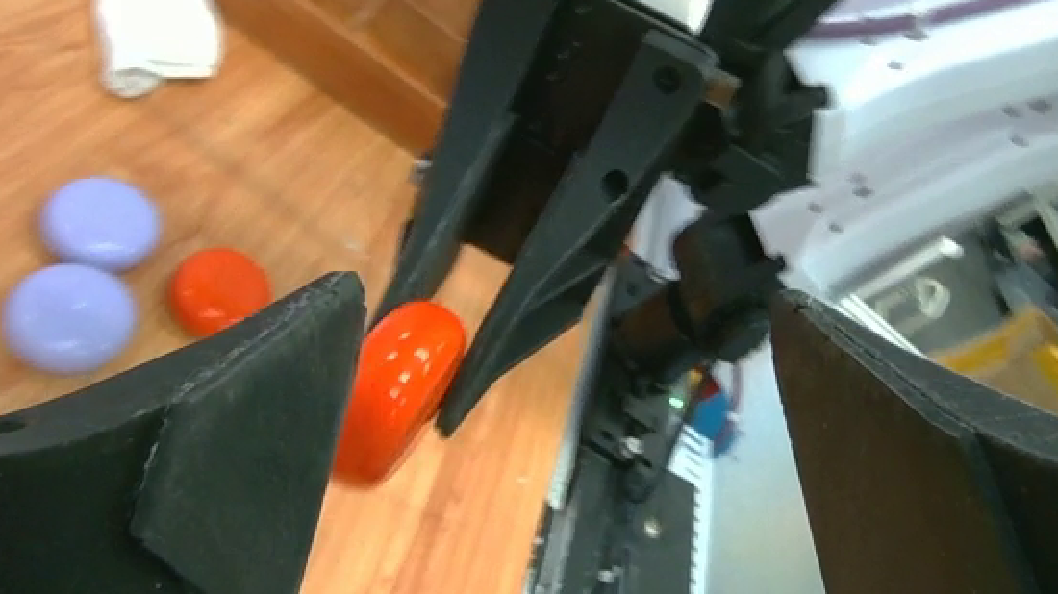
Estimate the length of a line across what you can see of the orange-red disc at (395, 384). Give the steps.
Real size ≈ 4.7 cm
Edges: (346, 482), (435, 305)
Size in the image = √((435 − 346)² + (482 − 305)²) = 198 px
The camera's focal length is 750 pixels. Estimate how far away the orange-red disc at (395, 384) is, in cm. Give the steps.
Distance from the camera = focal length × real size / size in the image = 750 × 4.7 / 198 = 17.8 cm
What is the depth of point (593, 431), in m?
0.488
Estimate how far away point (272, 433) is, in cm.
10.5
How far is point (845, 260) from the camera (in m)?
0.458
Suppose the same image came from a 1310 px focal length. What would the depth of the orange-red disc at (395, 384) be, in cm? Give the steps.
Distance from the camera = focal length × real size / size in the image = 1310 × 4.7 / 198 = 31.1 cm
